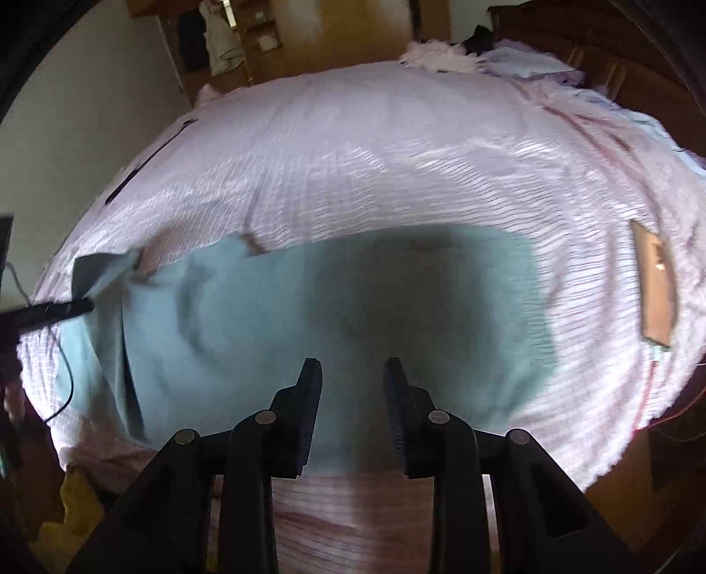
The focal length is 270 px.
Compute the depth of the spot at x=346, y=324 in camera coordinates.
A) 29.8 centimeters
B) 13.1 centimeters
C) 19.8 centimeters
C) 19.8 centimeters
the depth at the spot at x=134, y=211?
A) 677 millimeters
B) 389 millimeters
B) 389 millimeters
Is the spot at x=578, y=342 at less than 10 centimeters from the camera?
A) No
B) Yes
A) No
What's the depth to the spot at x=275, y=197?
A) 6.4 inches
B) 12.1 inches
B) 12.1 inches
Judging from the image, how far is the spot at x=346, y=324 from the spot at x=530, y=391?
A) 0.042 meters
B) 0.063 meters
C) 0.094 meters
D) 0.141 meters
D) 0.141 meters
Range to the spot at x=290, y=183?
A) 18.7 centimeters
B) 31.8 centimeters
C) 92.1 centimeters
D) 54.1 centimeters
B) 31.8 centimeters
